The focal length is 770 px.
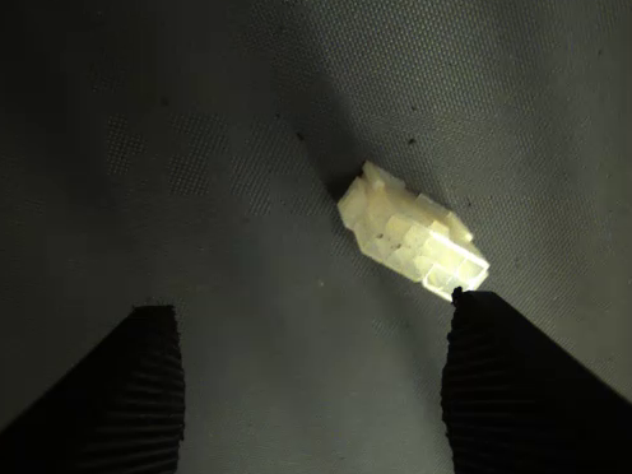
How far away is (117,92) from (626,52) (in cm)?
10.7

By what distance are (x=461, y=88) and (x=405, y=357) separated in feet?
0.246

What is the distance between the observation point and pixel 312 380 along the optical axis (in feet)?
0.671

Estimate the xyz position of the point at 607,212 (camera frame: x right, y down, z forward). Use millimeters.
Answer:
(69, -6, 185)

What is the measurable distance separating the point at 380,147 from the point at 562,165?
0.043 metres

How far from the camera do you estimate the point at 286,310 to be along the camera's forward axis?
0.193m

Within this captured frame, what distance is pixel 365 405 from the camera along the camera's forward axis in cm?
21.0

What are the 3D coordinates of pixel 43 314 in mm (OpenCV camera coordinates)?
(-66, 19, 188)

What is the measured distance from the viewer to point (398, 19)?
0.512 feet

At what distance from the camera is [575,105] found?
0.557ft

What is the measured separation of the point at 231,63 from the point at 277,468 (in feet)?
0.386

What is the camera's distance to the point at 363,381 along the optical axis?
0.206 meters

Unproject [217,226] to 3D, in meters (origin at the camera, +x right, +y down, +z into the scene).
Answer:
(-0.023, -0.003, 0.180)

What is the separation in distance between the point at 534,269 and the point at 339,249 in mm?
49

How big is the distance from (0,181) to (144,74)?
0.041 meters

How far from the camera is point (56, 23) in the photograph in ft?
0.509

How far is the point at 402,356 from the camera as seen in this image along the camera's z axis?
8.02 inches

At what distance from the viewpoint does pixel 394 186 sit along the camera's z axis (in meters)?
0.170
